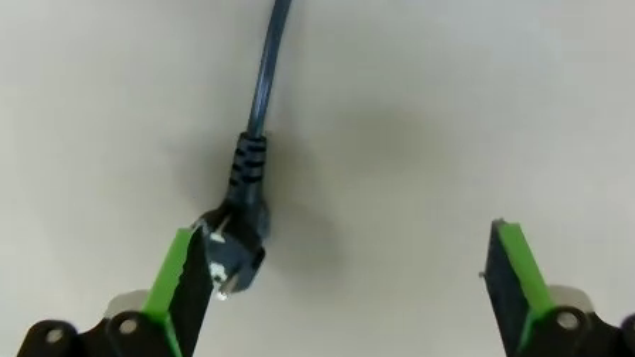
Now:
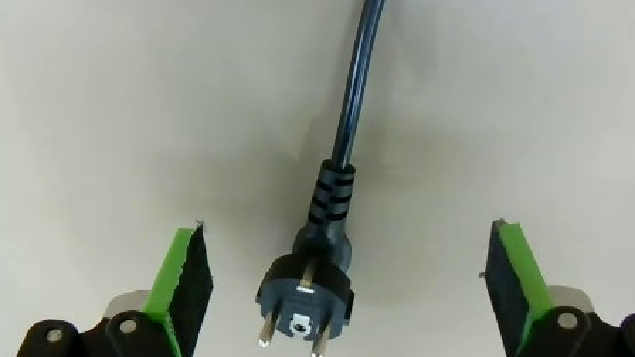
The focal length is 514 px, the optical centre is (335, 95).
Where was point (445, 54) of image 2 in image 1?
[345, 45]
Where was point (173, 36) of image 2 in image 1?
[126, 27]
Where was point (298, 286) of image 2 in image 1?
[212, 235]
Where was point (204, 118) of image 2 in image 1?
[148, 97]
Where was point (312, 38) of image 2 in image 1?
[235, 31]
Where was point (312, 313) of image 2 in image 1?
[225, 262]
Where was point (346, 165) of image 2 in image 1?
[259, 135]
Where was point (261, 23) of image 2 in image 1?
[195, 18]
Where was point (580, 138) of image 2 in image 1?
[474, 124]
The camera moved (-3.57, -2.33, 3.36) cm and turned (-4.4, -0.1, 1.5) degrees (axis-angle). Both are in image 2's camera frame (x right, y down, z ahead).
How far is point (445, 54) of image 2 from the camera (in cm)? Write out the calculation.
Match in image 1: (345, 45)
Lens distortion: small
Corrected for the turn = (345, 45) rotated by (4.4, 0.1, -1.5) degrees = (344, 5)
Parallax in x = 344 - 445 = -101 px
Pixels from centre = 344 - 335 = 9 px
Depth = (focal length · move right - pixels from centre · move ahead) / parallax = (514 · (-3.57) - 9 · 3.36) / (-101) = (-1834.98 - 30.24) / (-101) = -1865.22 / (-101) = 18.5 cm
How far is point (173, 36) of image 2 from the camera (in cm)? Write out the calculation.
Match in image 1: (126, 27)
Lens distortion: too large to triangulate
Estimated depth ≈ 18.4 cm
